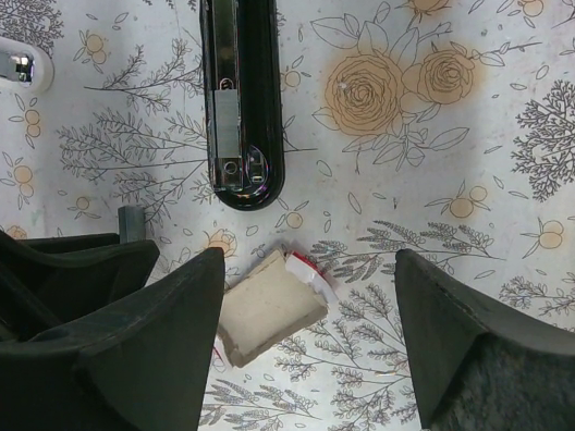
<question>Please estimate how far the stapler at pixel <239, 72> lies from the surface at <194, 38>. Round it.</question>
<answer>0.05 m.</answer>
